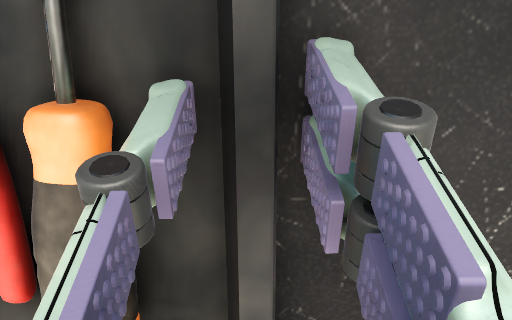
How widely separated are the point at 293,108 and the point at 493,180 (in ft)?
0.277

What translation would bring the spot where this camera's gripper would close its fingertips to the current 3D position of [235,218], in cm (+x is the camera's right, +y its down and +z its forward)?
(-0.5, 2.8, 1.7)

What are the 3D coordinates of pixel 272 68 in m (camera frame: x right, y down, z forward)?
(0.005, -0.026, 0.126)

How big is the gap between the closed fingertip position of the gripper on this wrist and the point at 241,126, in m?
0.004

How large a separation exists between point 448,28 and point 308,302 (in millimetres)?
125

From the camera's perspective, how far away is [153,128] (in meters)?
0.111

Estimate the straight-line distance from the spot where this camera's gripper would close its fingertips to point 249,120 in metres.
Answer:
0.004

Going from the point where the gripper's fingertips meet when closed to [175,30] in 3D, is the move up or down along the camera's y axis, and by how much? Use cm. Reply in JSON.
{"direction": "up", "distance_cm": 3.5}

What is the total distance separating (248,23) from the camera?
0.121 metres

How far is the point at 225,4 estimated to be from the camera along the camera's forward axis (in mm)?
129

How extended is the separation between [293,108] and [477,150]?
0.238 ft

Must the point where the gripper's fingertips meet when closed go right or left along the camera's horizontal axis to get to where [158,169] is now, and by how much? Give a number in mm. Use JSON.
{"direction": "left", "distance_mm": 21}

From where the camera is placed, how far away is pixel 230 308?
182mm

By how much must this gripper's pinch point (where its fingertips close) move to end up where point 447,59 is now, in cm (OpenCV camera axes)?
(6.9, -2.7, 2.3)

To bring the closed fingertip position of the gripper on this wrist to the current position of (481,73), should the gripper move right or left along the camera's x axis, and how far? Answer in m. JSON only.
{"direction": "right", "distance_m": 0.082}

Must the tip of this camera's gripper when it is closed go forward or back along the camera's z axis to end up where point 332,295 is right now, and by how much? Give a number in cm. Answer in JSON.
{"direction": "forward", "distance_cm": 6.2}

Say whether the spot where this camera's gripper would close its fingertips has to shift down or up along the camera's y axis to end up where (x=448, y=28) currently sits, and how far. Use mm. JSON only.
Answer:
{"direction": "up", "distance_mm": 37}

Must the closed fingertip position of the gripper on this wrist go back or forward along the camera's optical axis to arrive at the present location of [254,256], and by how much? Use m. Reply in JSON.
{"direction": "forward", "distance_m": 0.019}

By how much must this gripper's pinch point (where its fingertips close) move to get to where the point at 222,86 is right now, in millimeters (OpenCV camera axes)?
(-10, -16, 18)

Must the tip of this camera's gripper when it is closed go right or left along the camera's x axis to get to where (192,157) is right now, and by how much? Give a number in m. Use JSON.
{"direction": "left", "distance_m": 0.022}
